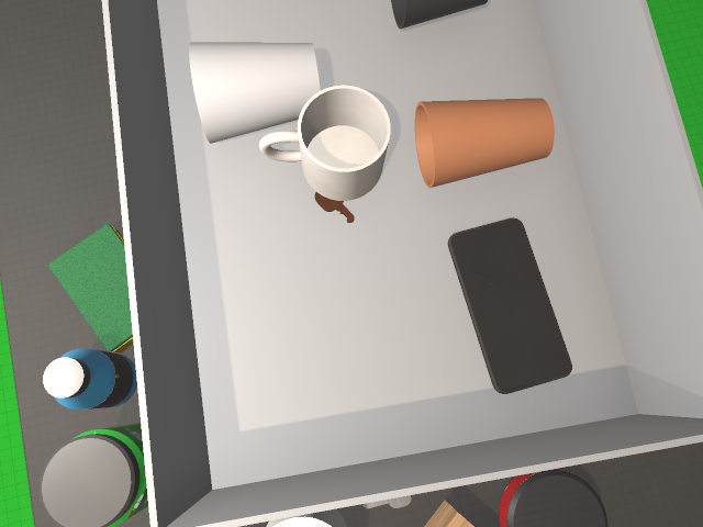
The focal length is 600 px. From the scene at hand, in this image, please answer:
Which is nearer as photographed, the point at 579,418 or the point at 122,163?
the point at 122,163

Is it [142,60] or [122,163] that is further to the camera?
[142,60]

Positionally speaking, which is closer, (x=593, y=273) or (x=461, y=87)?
(x=593, y=273)

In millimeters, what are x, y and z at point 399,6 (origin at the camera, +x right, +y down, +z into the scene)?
(50, -269, 630)

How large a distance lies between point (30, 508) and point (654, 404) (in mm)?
1311

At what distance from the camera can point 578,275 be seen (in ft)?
1.902

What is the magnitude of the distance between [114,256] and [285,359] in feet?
0.589

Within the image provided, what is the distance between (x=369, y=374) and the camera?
0.554 metres

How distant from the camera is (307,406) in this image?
1.793 ft

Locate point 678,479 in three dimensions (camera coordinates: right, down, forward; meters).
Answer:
(0.296, 0.195, 0.546)

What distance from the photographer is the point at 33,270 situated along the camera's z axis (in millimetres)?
568

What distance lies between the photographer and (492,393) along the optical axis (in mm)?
554

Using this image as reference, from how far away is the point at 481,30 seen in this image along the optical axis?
632 mm

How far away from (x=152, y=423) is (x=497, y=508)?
12.55 inches

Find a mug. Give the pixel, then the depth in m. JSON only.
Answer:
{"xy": [337, 142], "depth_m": 0.593}

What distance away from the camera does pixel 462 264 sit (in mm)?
570

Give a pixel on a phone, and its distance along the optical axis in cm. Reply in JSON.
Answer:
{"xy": [509, 306], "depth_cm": 56.3}

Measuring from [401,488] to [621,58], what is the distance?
378mm

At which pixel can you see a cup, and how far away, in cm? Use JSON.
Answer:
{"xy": [250, 85], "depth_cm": 52.3}

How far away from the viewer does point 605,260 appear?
570 millimetres
